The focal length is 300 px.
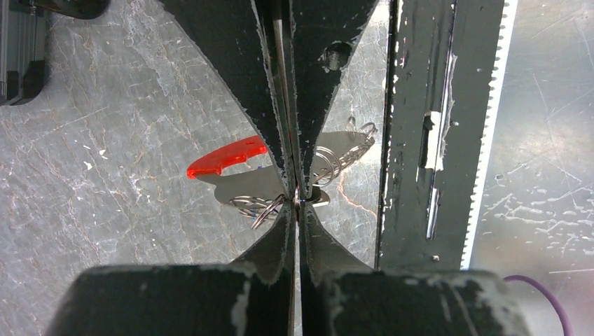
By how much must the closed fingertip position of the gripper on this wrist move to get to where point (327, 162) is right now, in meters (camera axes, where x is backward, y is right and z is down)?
(-0.020, 0.016, -0.022)

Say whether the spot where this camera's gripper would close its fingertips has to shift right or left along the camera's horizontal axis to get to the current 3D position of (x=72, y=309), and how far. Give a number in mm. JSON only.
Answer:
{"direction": "left", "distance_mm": 22}

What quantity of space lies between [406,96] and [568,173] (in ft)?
0.781

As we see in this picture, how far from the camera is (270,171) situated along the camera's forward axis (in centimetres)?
16.4

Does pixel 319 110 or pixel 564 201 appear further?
pixel 564 201

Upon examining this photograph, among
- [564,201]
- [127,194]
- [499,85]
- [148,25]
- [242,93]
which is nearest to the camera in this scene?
[242,93]

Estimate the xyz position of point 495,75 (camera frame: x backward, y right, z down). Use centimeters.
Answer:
(-34.1, 22.0, -10.7)

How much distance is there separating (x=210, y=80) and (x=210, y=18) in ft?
0.935

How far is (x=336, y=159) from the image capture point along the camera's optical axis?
0.172 m

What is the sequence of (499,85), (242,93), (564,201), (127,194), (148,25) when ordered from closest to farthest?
(242,93) → (148,25) → (499,85) → (127,194) → (564,201)

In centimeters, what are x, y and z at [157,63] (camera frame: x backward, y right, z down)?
(-32.5, -15.5, -11.4)

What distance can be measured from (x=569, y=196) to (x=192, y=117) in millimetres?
485

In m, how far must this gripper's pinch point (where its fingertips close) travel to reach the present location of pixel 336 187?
0.233

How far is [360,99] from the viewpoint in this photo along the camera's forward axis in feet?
1.136

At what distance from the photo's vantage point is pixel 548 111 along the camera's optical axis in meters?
0.356

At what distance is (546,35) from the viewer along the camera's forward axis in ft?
1.083

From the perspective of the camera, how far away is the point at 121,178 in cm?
36.2

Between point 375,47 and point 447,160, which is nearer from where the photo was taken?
point 375,47

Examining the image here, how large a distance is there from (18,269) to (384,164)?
0.493 metres

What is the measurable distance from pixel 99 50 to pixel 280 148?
0.317 m

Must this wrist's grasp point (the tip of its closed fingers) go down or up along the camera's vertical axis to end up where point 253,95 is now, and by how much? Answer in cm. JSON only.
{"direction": "up", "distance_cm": 4.0}

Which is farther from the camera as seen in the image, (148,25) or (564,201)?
(564,201)

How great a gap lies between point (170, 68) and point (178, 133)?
0.071 meters

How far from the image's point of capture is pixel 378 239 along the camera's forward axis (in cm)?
40.7

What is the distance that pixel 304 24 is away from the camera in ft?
0.228

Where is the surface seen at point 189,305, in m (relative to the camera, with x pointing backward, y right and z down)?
(-0.031, -0.012, 0.014)

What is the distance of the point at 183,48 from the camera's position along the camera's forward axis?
321 mm
